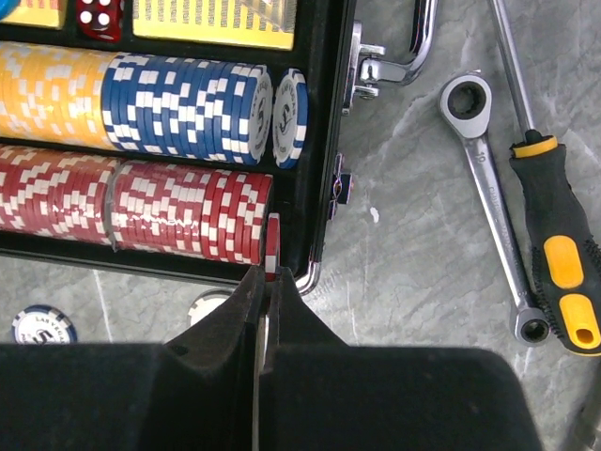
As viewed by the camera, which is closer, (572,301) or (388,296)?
(572,301)

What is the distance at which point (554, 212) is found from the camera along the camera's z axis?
17.7cm

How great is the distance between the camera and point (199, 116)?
0.15 metres

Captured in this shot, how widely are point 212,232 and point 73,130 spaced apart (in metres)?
0.07

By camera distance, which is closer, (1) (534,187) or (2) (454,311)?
(1) (534,187)

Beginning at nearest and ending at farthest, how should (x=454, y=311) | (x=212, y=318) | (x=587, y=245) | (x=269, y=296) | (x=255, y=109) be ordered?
1. (x=212, y=318)
2. (x=269, y=296)
3. (x=255, y=109)
4. (x=587, y=245)
5. (x=454, y=311)

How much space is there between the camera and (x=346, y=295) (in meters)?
0.22

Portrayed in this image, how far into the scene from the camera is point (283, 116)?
16.7cm

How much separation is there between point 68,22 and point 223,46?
0.07 metres

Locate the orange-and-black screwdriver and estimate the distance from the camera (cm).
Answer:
(564, 254), 17.7 cm

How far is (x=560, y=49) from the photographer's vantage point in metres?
0.18

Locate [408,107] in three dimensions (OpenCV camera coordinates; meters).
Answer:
(0.050, -0.054, 0.189)

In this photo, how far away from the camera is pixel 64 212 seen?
0.16 meters

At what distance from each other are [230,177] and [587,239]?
6.08 inches

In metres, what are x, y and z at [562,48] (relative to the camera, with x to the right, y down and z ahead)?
(0.112, -0.076, 0.177)

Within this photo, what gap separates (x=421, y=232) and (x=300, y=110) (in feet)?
0.31

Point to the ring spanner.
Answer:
(491, 178)

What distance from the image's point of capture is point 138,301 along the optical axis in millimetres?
227

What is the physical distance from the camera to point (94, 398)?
0.03 meters
